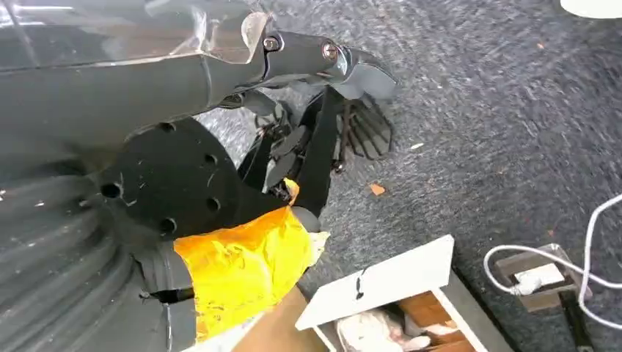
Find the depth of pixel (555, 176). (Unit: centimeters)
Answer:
about 47.7 centimeters
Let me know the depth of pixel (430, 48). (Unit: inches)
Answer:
about 19.1 inches
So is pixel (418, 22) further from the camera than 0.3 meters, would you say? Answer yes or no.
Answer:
yes
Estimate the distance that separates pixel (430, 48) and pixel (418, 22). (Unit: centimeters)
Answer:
about 4.3 centimeters
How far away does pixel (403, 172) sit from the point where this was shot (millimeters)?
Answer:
about 578 millimeters
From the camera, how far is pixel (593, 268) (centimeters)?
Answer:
about 49.9 centimeters
